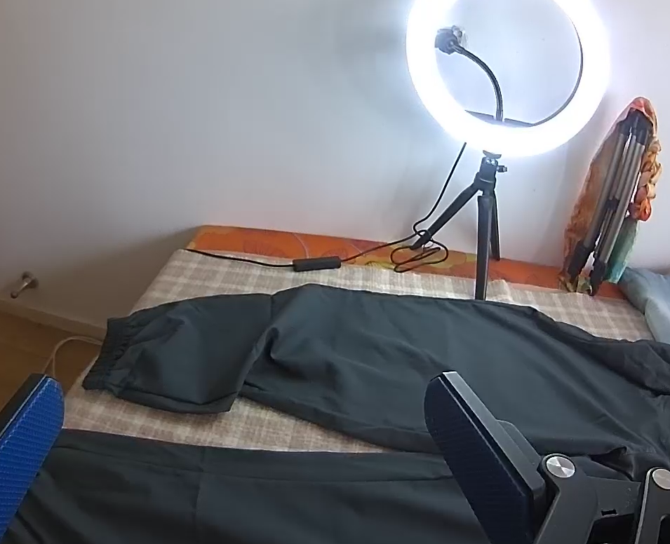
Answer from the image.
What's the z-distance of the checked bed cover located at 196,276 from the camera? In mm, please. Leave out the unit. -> 556
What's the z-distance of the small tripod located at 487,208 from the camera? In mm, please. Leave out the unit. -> 526
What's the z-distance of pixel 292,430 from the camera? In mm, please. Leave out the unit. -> 370
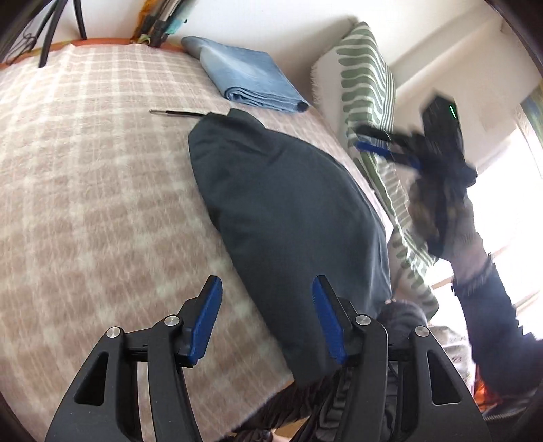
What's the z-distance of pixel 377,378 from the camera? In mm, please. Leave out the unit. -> 42
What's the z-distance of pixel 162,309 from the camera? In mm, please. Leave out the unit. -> 130
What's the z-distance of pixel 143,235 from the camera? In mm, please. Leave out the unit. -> 147
